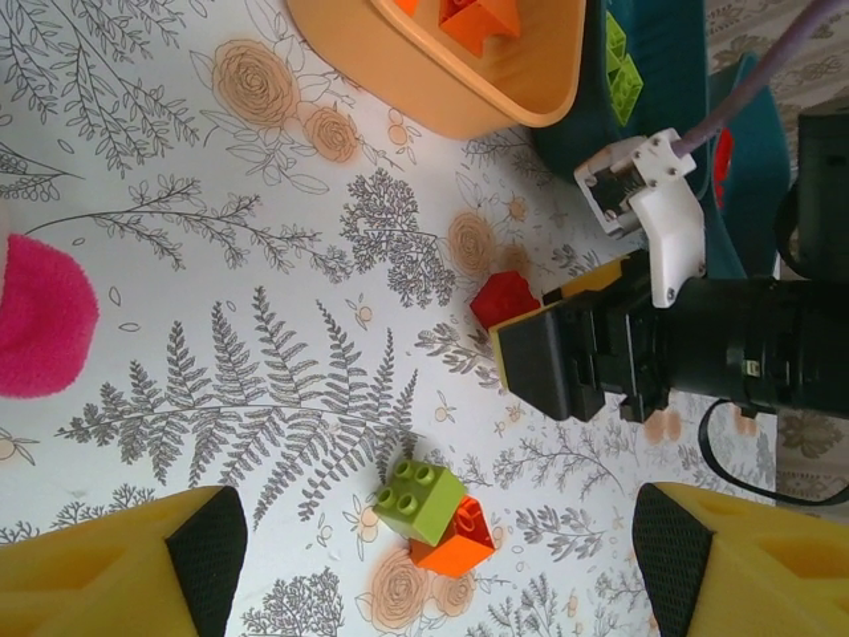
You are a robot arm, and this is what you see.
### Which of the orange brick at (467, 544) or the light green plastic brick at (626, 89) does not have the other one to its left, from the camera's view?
The orange brick.

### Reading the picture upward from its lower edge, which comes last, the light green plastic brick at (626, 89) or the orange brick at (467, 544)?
The light green plastic brick.

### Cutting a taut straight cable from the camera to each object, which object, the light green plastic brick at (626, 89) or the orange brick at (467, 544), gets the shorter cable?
The orange brick.

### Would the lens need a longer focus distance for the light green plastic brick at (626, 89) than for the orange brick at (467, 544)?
Yes.

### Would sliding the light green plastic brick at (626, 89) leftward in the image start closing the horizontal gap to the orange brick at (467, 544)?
Yes.

